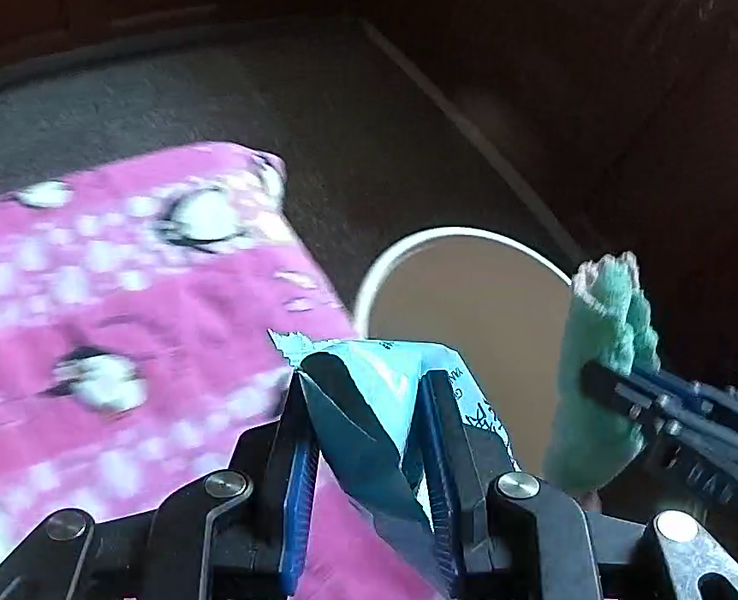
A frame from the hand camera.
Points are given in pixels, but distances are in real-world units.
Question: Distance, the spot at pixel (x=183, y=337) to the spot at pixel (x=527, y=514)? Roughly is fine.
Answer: Around 231mm, point to point.

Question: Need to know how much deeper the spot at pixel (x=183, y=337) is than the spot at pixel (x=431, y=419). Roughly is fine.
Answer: Approximately 167mm.

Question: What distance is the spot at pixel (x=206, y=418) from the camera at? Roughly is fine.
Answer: About 250mm from the camera.

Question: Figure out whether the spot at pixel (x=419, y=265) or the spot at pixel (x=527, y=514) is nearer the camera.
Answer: the spot at pixel (x=527, y=514)

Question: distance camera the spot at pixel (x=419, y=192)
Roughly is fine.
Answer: About 1185mm from the camera.

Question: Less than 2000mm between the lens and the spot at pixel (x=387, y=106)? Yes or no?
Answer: Yes

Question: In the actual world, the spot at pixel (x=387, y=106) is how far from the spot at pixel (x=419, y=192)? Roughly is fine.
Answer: Estimated: 306mm.

